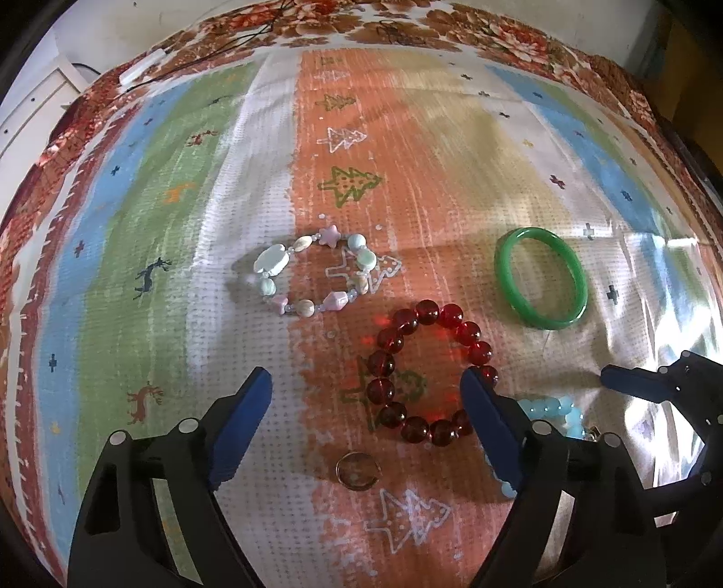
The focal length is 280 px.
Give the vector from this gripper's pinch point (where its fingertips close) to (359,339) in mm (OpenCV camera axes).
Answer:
(-3, -15, 9)

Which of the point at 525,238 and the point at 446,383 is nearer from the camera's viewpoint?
the point at 446,383

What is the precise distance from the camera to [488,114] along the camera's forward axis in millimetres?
237

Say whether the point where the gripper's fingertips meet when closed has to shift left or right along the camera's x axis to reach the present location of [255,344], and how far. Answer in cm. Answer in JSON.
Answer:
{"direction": "left", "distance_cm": 5.7}

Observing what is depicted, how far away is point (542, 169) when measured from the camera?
0.201 meters

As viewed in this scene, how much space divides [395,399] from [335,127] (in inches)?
8.67

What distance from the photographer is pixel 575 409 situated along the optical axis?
123 millimetres

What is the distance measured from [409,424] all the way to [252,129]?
268 mm

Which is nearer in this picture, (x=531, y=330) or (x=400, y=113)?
(x=531, y=330)

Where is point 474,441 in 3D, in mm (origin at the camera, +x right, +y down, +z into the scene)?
(55, 72, 120)

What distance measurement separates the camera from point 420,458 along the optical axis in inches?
4.59

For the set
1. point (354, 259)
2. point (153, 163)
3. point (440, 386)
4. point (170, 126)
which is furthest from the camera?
point (170, 126)

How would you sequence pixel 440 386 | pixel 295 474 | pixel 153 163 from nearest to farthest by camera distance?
pixel 295 474 < pixel 440 386 < pixel 153 163

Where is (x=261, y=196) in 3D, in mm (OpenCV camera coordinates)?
(-73, -71, 175)

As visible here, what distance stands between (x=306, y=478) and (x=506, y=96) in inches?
17.79

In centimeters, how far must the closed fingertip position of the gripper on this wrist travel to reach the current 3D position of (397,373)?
1.6

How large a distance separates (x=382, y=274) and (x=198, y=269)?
4.44 inches

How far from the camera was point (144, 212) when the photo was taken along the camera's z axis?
0.551ft

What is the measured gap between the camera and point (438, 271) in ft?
0.513

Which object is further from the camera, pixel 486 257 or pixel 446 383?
pixel 486 257

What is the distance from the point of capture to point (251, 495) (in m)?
0.101

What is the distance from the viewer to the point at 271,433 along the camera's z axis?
0.116 meters

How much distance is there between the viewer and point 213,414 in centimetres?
7.4

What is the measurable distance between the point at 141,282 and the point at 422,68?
41.4 centimetres

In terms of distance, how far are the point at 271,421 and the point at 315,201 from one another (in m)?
0.136

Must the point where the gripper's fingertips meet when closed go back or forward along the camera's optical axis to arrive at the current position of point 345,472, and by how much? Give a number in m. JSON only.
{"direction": "back", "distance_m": 0.019}

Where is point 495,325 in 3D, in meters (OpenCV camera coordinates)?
(0.073, 0.015, 0.145)
